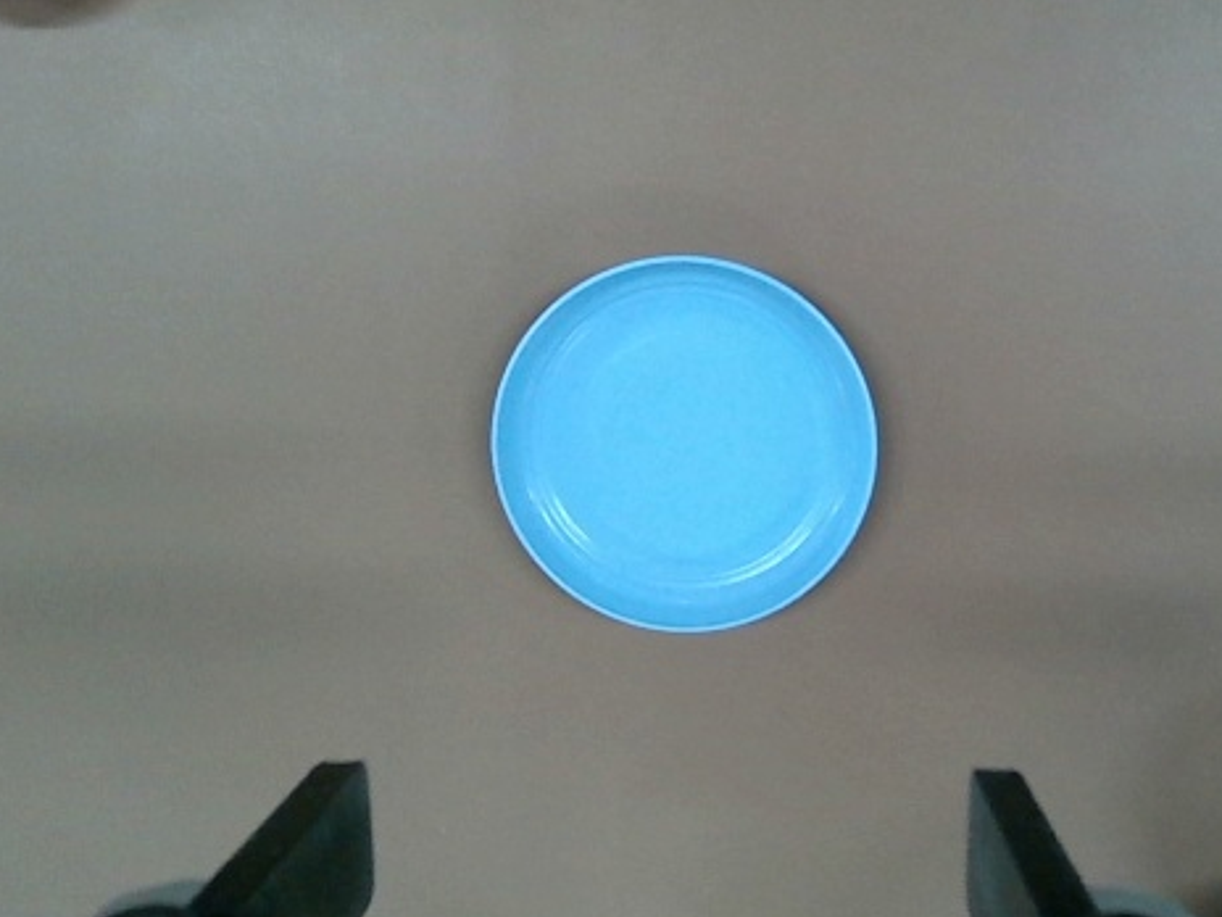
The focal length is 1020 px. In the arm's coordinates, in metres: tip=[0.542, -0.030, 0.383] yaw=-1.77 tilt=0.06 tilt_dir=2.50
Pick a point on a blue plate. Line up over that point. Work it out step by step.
Blue plate: at (683, 417)
Where the gripper would land: (737, 416)
Gap right in the picture ≈ -0.027 m
Gap up in the picture ≈ 0.000 m
Picture right, in the arm's axes = (cos(yaw), sin(yaw)) = (cos(-1.77), sin(-1.77)) = (-0.198, -0.980)
Picture up, in the arm's axes = (-sin(yaw), cos(yaw)) = (0.980, -0.198)
Move = gap right × picture right + gap up × picture up = -0.027 × (-0.198, -0.980) + 0.000 × (0.980, -0.198) = (0.005, 0.026) m
Target = tip + move = (0.542, -0.030) + (0.005, 0.026) = (0.547, -0.004) m
Distance to move = √(0.005² + 0.026²) = 0.026 m
Lined up before the move (within 0.02 m)? 0.026 ≥ 0.02, so no
